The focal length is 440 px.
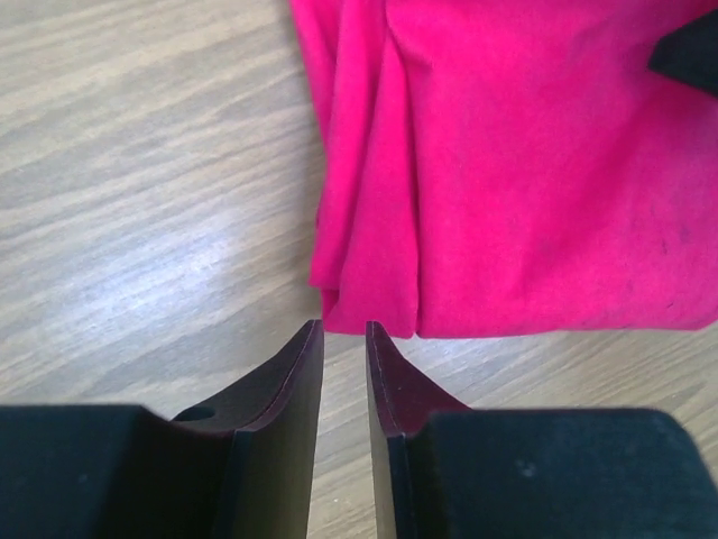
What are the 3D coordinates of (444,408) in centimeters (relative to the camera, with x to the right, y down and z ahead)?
(1.4, 2.3, 7.6)

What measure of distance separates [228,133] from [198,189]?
0.029m

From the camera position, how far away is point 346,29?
0.549ft

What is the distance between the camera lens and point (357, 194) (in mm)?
176

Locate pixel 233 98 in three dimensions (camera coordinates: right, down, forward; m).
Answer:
(-0.057, -0.079, 0.195)

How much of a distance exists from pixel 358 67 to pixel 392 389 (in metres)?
0.132

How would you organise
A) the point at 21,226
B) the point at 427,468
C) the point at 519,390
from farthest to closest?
the point at 519,390
the point at 21,226
the point at 427,468

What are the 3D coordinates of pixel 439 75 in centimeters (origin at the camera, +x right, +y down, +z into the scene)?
(2.9, -7.5, 16.5)

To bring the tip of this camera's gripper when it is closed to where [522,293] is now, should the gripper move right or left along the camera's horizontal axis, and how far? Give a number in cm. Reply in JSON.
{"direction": "right", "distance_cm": 7.5}

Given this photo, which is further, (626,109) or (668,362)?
(668,362)

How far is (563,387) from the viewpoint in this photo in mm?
249

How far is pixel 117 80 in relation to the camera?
18.5cm

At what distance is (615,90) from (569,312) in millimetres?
106

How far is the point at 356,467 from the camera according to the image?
23.0 centimetres

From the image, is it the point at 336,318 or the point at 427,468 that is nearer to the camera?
the point at 427,468

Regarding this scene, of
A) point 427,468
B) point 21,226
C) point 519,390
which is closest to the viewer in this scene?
point 427,468

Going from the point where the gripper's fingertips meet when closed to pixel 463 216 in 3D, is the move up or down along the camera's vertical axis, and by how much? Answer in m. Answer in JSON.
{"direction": "up", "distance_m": 0.042}

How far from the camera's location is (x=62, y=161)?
185 mm

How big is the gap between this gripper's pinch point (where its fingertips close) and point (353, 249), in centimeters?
3.9

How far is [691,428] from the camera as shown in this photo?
27.1 centimetres

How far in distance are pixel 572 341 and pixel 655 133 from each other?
0.114m

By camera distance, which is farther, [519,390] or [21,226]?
[519,390]

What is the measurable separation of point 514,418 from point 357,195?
15.0 centimetres

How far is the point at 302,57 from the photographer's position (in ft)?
0.651

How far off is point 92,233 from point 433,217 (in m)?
0.147

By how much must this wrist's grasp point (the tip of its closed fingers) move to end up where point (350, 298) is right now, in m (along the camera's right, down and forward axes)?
(0.002, -0.009, 0.033)

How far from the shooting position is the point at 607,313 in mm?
202
